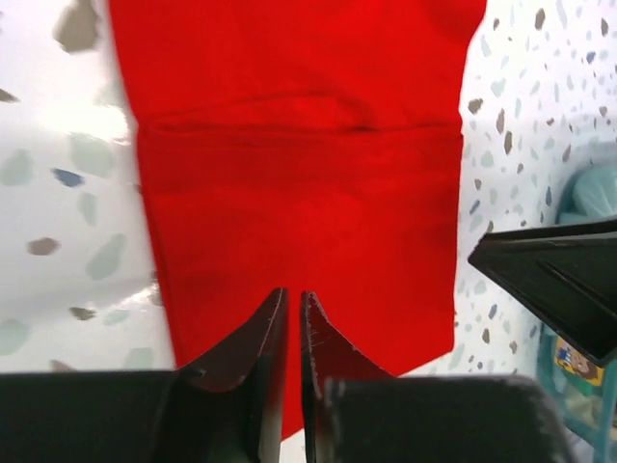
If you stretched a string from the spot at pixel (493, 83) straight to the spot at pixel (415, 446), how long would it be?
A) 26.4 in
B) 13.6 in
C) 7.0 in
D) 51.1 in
B
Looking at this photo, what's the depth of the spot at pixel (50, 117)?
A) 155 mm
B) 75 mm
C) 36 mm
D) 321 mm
A
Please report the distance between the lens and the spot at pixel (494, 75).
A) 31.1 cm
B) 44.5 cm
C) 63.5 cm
A
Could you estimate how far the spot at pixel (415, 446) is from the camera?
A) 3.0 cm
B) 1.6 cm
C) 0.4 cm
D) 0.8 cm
A
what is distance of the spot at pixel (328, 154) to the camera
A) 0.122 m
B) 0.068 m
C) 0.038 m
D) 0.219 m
D
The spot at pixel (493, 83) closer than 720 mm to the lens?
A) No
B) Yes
B
